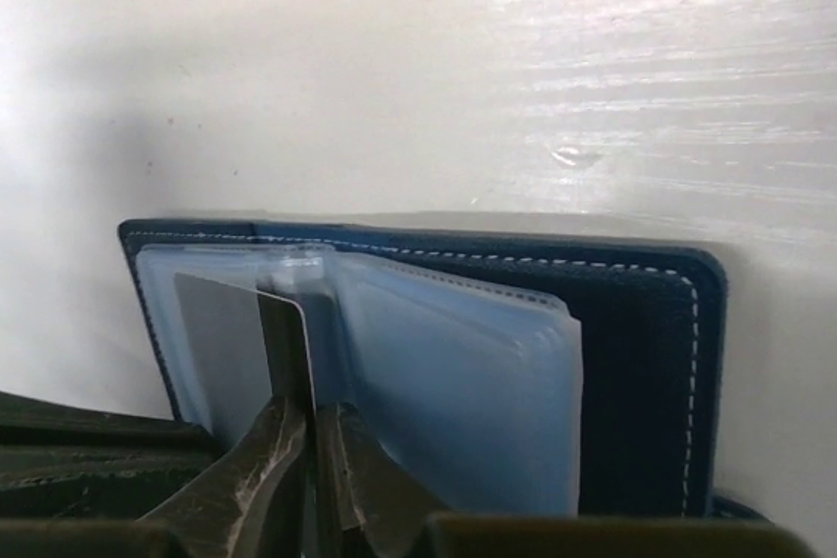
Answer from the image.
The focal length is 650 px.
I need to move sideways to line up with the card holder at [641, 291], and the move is 5.2 centimetres right.
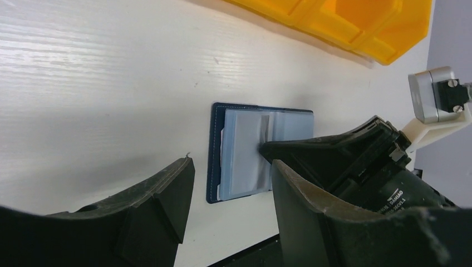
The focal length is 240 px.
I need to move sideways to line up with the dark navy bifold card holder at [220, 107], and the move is 1.5 centimetres left.
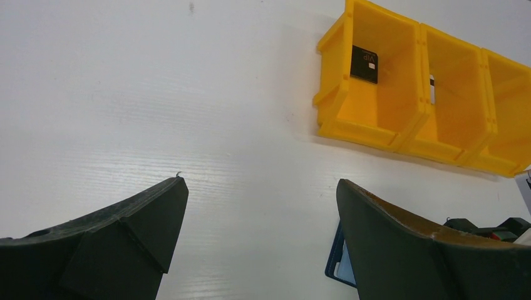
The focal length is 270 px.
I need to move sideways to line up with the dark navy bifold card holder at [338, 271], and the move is 8.9 centimetres right.
